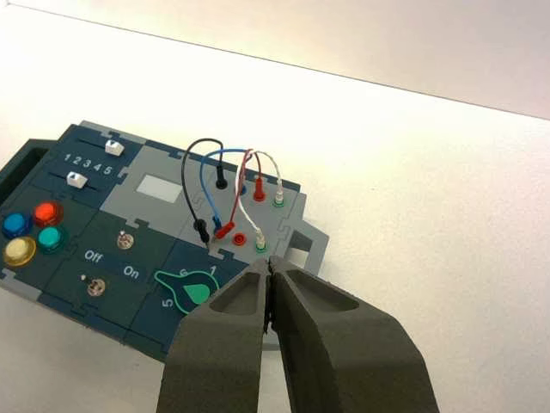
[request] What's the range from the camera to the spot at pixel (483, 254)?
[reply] 475 mm
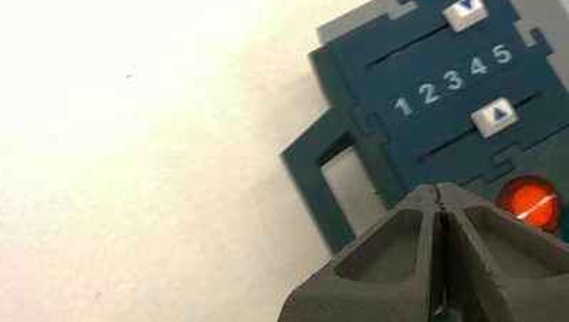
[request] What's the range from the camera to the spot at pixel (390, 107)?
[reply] 314 mm
